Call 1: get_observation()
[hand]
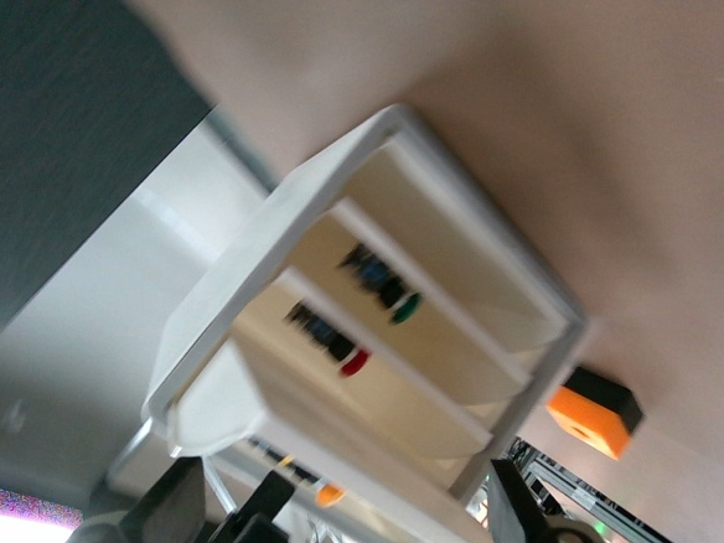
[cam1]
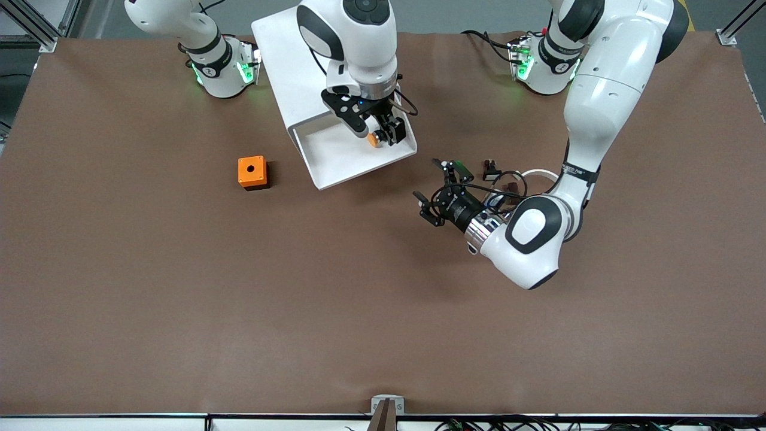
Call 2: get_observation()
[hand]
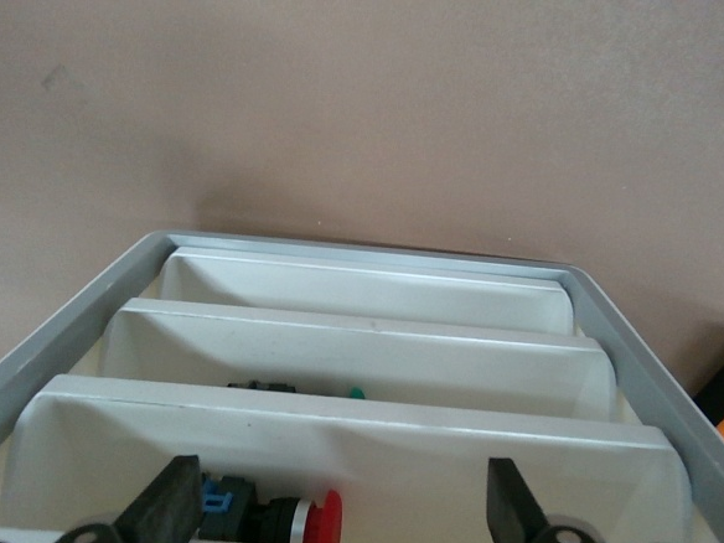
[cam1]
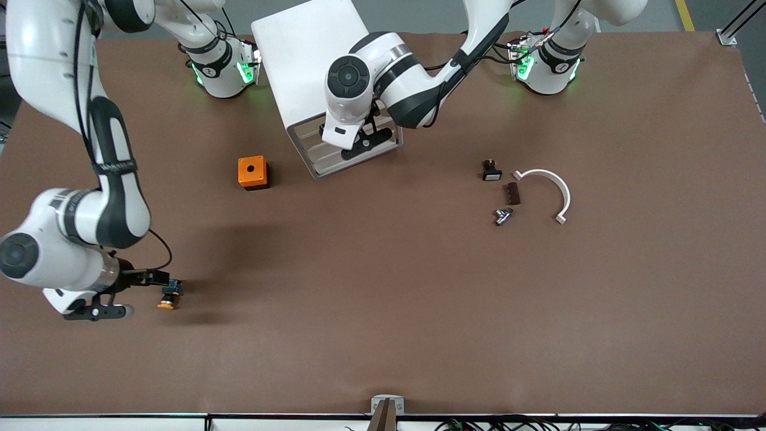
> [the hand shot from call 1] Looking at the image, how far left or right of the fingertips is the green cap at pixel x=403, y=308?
right by 35 millimetres
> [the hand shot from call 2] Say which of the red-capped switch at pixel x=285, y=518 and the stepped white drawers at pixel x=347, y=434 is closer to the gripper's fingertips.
the stepped white drawers
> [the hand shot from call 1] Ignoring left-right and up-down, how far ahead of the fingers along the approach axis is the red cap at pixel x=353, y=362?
264 millimetres
